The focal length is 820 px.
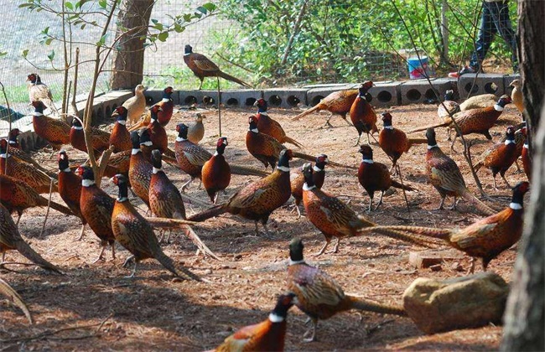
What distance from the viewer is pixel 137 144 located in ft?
25.8

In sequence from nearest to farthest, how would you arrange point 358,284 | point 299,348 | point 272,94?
1. point 299,348
2. point 358,284
3. point 272,94

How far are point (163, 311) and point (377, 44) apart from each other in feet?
33.3

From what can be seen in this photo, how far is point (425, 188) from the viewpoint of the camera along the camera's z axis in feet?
28.0

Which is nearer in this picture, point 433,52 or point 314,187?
point 314,187

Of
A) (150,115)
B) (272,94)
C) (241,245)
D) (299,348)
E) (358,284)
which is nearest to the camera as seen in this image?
(299,348)

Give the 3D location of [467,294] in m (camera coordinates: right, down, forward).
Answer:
(1.11, 0.68, 4.68)

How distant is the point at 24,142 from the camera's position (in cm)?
1097

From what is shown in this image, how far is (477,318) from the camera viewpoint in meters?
4.66

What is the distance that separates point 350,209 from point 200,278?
1.32 m

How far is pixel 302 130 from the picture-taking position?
1174cm

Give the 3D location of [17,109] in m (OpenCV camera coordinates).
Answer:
(-3.96, -1.03, 12.69)

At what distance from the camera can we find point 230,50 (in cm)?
1614

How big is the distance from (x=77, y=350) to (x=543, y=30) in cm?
328

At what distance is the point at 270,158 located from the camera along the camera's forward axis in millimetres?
9117

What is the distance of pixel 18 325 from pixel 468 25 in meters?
11.6

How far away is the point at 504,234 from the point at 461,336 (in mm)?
1391

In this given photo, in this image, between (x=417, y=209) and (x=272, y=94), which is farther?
(x=272, y=94)

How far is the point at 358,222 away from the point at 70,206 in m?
2.61

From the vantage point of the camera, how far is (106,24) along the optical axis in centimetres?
737

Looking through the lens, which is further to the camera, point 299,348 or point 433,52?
point 433,52

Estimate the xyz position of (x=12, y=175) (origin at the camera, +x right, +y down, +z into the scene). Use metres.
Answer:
(-2.53, 0.00, 7.95)

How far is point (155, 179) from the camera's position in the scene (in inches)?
284
